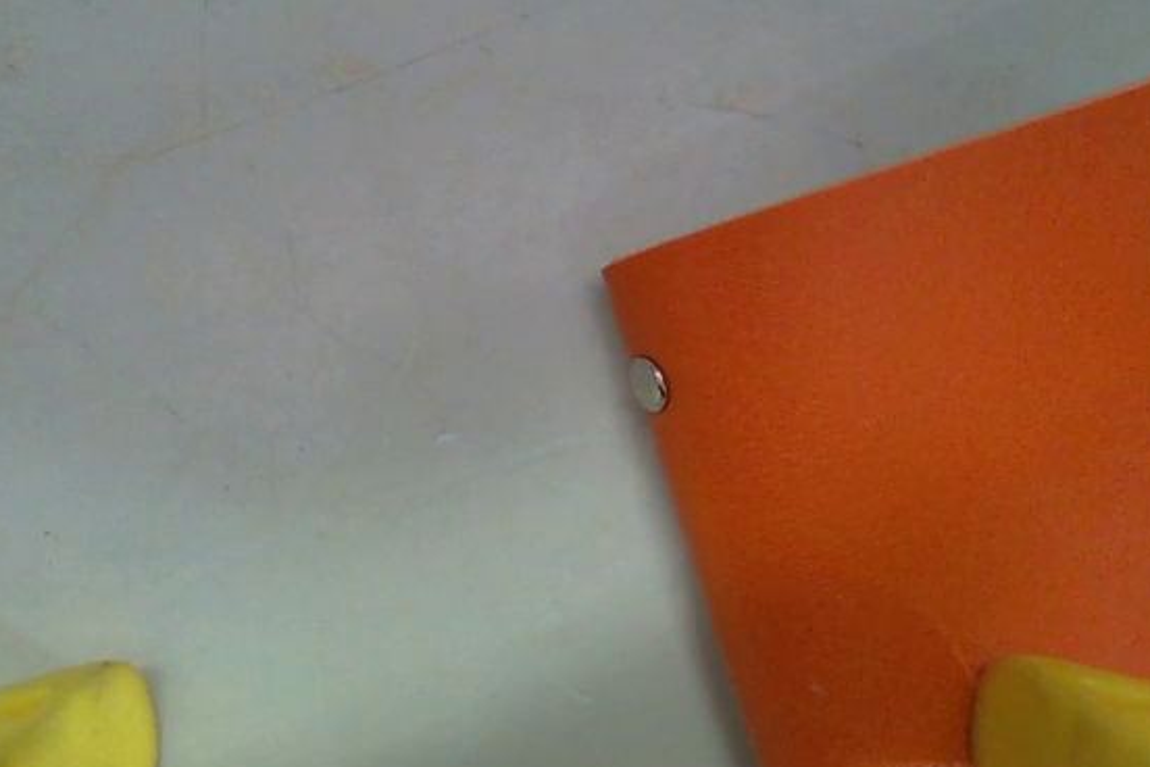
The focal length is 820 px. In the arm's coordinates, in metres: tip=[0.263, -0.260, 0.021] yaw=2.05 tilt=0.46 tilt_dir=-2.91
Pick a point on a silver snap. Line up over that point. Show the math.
Silver snap: at (651, 388)
Spot straight below the gripper: (555, 687)
Offset right in the picture ≈ 0.009 m
Offset up in the picture ≈ 0.036 m
Picture right, in the arm's axes = (cos(yaw), sin(yaw)) = (cos(2.05), sin(2.05)) = (-0.461, 0.887)
Picture up, in the arm's axes = (-sin(yaw), cos(yaw)) = (-0.887, -0.461)
Move = offset right * picture right + offset up * picture up = 0.009 * (-0.461, 0.887) + 0.036 * (-0.887, -0.461) = (-0.036, -0.009) m
Goal = tip + move = (0.263, -0.260) + (-0.036, -0.009) = (0.227, -0.269) m
Distance to move = sqrt((-0.036)^2 + (-0.009)^2) = 0.037 m
Already lined up (within 0.02 m)? 0.037 >= 0.02, so no
